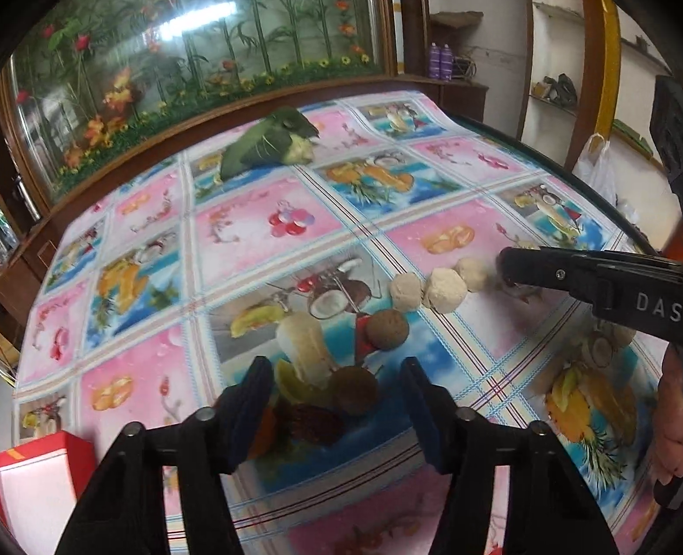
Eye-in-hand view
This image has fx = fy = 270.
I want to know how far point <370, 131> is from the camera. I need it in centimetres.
38.4 centimetres

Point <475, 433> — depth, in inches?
2.4 inches

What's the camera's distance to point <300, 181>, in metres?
0.287 metres

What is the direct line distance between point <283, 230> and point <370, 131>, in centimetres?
26.5 centimetres

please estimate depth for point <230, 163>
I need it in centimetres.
30.2 centimetres

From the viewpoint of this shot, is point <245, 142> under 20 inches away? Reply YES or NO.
YES

